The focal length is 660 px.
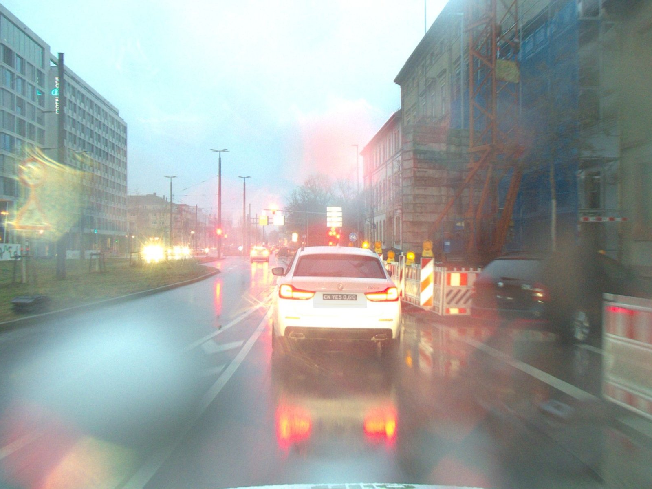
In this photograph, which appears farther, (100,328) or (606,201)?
(606,201)

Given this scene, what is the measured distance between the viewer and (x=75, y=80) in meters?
12.8

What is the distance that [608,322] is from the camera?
599 cm

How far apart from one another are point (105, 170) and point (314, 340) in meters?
7.01

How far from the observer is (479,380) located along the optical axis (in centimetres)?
1400

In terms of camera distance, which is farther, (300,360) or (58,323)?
(58,323)

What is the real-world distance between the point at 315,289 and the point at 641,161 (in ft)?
49.0

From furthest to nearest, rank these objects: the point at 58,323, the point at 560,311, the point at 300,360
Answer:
the point at 58,323
the point at 560,311
the point at 300,360

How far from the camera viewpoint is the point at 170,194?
13.3 metres

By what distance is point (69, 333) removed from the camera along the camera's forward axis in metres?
12.8

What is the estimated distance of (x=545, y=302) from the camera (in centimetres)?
1049

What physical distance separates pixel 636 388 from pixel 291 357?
391cm

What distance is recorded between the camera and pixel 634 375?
19.8ft

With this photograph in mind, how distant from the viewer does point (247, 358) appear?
8.05m

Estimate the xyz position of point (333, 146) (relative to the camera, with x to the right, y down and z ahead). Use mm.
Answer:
(822, -10833, 76127)

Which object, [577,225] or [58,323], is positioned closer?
[58,323]

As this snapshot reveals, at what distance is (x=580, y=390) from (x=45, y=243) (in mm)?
10064

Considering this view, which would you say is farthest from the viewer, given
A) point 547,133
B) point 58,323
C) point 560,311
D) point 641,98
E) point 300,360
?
point 641,98

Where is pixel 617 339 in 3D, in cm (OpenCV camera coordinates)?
(271, 84, 610)

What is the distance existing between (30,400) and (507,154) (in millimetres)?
14419

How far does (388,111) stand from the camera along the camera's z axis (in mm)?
14338

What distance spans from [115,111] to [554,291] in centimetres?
885

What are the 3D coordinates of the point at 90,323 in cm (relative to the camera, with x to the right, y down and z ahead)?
(-462, 148, 1293)
